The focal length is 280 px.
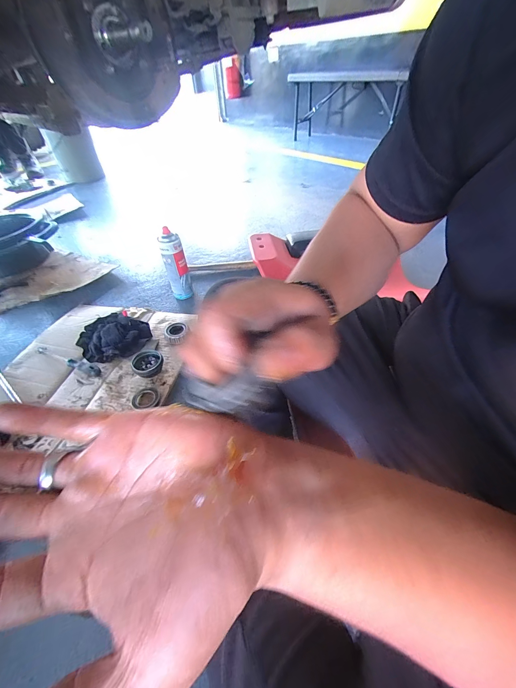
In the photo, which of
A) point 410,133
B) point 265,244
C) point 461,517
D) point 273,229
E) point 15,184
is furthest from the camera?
point 15,184

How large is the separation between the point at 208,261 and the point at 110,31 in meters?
0.59

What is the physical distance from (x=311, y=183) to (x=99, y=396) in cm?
157.8

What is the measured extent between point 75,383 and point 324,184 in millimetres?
1570

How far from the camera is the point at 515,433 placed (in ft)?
0.71

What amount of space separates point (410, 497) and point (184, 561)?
124mm

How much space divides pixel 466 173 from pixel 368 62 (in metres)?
2.57

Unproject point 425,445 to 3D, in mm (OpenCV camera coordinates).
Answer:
(182, 111, 306)

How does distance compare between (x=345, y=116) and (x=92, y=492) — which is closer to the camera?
(x=92, y=492)

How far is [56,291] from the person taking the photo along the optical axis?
920mm

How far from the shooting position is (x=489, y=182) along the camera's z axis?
0.18 meters

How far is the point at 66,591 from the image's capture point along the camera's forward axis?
0.386 ft

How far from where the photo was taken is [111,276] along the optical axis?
3.295 ft

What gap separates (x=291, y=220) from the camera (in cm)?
128.2

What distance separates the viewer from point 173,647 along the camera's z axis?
9.6cm

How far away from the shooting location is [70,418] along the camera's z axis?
0.15 m

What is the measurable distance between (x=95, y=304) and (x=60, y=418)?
899mm

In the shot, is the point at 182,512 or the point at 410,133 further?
the point at 410,133

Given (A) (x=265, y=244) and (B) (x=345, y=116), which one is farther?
(B) (x=345, y=116)

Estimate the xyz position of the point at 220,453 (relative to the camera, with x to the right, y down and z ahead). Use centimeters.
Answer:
(-1.7, 4.9, 12.5)

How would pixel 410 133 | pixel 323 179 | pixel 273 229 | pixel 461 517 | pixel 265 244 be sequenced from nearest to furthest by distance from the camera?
pixel 461 517 → pixel 410 133 → pixel 265 244 → pixel 273 229 → pixel 323 179

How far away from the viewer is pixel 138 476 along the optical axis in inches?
5.15

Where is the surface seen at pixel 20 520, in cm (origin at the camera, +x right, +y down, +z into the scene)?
(-11.0, 8.2, 13.0)
